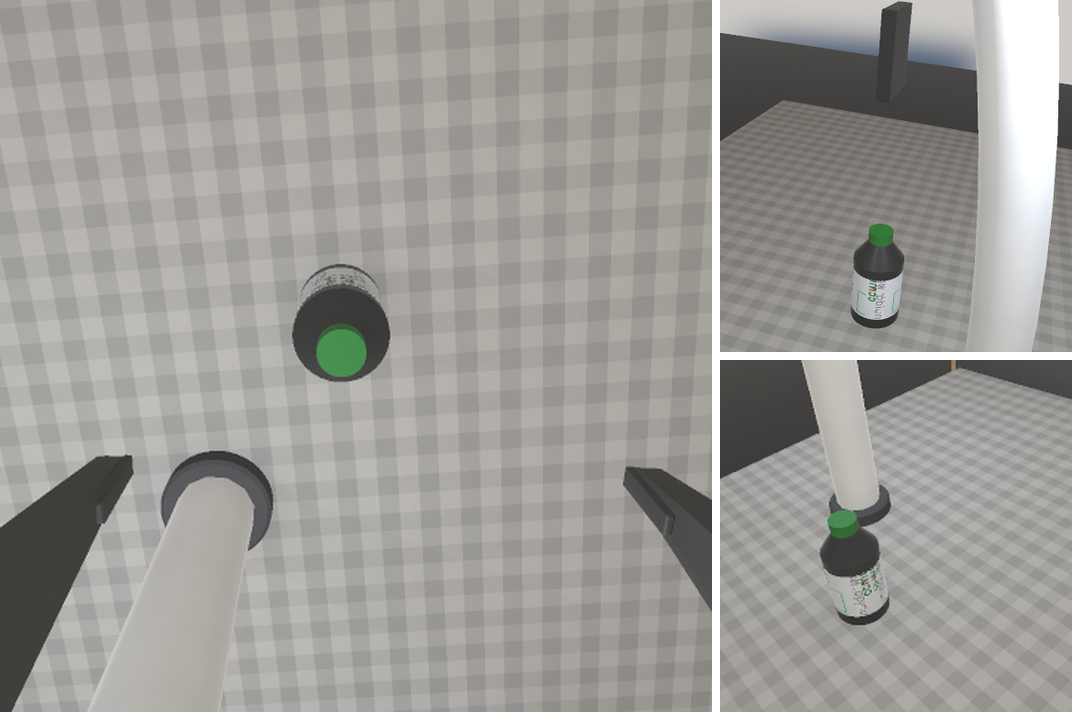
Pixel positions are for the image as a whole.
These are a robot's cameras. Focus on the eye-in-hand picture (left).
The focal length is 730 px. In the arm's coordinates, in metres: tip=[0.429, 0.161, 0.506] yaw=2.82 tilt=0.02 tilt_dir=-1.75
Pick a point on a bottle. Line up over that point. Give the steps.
Bottle: pixel (340, 324)
Where the gripper would land: (348, 221)
Gap right in the image: about -0.006 m
Gap up in the image: about -0.048 m
Image right, in the arm's axes = (cos(yaw), sin(yaw)) = (cos(2.82), sin(2.82)) = (-0.949, 0.316)
Image up, in the arm's axes = (-sin(yaw), cos(yaw)) = (-0.316, -0.949)
Move = gap right * image right + gap up * image up = -0.006 * (-0.949, 0.316) + (-0.048) * (-0.316, -0.949) = (0.021, 0.044) m
New position = tip + move = (0.429, 0.161) + (0.021, 0.044) = (0.450, 0.205) m
Distance to move = sqrt(0.021^2 + 0.044^2) = 0.049 m
Lined up already (within 0.02 m)? 0.049 >= 0.02, so no
